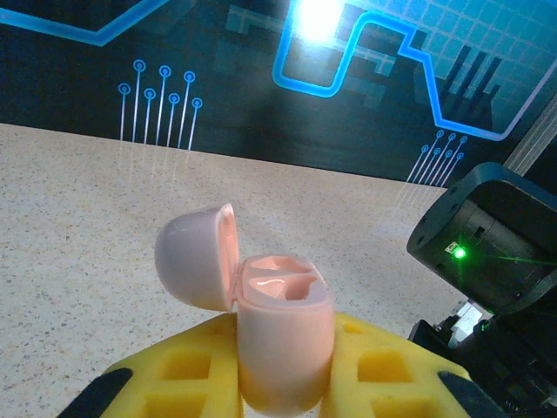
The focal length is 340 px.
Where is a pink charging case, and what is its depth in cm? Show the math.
Location: (275, 387)
Edges: (194, 213), (323, 393)
Span in pixels = sqrt((323 - 194)^2 + (393 - 213)^2) = 221 px
Actual span ≈ 4.4 cm
Depth = focal length * actual span / span in pixels = 340 * 4.4 / 221 = 6.8 cm
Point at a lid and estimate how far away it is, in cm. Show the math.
Location: (196, 247)
Edges: (197, 212), (197, 306)
Span in pixels = 306 - 212 = 94 px
Actual span ≈ 1.9 cm
Depth = focal length * actual span / span in pixels = 340 * 1.9 / 94 = 6.9 cm
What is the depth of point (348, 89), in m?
0.620
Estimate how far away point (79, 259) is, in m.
0.339
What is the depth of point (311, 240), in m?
0.486
